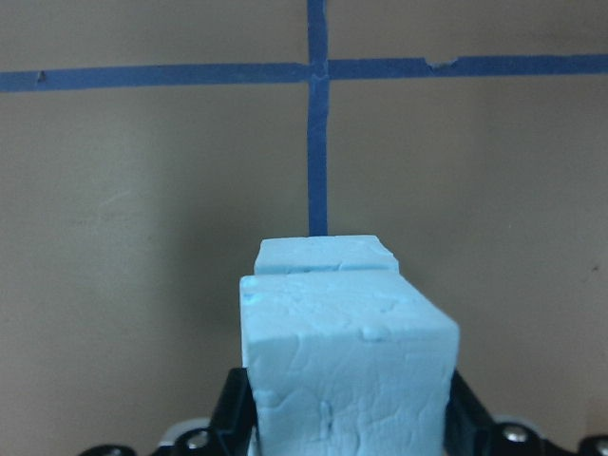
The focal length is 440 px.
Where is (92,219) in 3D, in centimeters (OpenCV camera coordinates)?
(-11.4, -0.5, 23.5)

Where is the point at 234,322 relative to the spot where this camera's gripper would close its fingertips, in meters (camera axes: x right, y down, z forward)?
(-0.053, -0.006, 0.086)

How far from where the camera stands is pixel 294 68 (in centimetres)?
22.3

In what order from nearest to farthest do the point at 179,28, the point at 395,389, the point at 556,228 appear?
the point at 395,389
the point at 179,28
the point at 556,228

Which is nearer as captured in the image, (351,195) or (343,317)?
(343,317)

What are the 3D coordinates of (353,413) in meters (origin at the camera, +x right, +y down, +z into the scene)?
(0.014, 0.055, 0.131)

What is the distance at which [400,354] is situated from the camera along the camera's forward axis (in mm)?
129

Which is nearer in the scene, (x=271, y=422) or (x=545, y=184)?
(x=271, y=422)

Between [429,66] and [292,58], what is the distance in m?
0.070

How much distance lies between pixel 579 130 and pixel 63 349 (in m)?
0.305

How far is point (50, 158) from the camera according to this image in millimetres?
229

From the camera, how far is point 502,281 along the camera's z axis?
0.803ft

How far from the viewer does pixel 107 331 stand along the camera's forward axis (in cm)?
24.6

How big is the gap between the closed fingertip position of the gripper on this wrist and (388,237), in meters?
0.100

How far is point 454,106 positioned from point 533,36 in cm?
5.2

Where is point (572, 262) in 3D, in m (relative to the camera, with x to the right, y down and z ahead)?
(0.147, 0.018, 0.243)

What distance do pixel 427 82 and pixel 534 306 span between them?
0.138 metres

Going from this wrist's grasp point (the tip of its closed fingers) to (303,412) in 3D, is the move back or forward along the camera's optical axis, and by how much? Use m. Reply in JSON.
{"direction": "back", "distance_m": 0.029}

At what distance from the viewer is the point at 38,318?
0.244 m

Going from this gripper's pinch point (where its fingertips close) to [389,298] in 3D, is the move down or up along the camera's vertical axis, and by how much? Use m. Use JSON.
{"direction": "up", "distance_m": 0.034}

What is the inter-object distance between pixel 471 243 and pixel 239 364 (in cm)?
14.6

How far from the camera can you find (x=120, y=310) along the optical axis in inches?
9.61

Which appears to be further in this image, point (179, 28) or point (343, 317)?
point (179, 28)

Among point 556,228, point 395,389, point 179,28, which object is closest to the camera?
point 395,389

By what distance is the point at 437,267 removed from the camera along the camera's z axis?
0.796 feet

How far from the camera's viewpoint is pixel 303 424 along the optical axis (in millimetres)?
132

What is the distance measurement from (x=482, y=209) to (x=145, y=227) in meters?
0.181
